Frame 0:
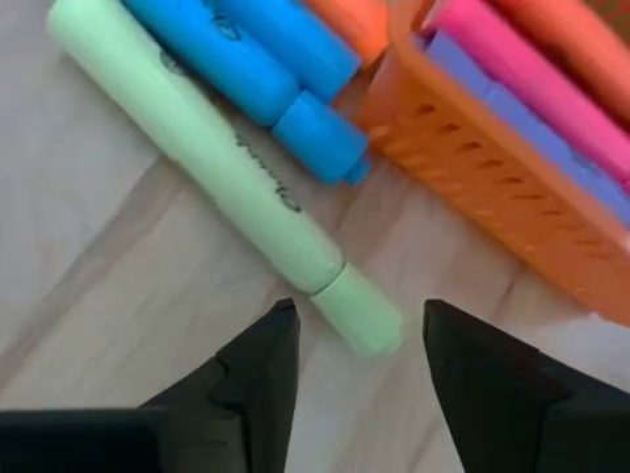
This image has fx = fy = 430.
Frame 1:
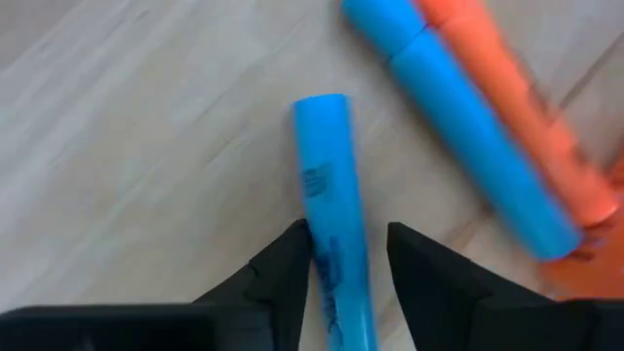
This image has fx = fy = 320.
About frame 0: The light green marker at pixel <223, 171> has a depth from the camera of 4 inches.
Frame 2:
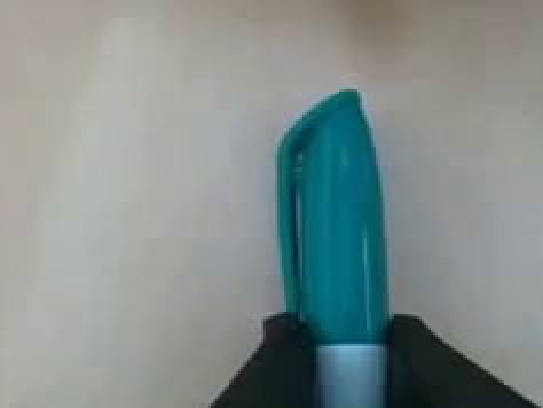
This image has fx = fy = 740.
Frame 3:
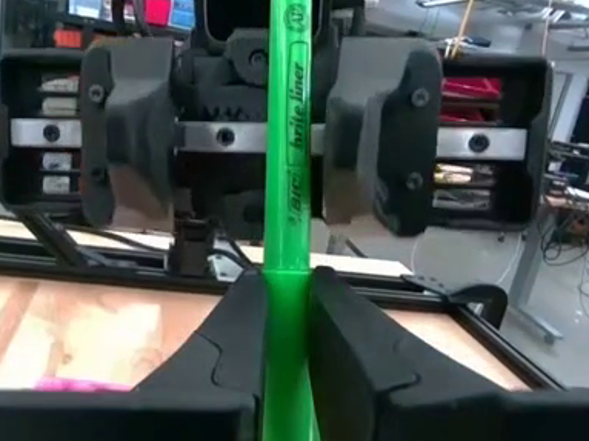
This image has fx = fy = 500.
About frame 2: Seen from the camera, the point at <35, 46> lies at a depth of 5 inches.
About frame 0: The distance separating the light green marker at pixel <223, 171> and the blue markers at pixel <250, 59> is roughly 1 inch.
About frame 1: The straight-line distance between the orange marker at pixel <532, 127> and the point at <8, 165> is 6 inches.
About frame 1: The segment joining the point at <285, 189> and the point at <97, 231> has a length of 2 inches.
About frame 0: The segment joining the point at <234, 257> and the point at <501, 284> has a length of 4 inches.
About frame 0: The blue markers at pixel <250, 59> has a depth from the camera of 4 inches.
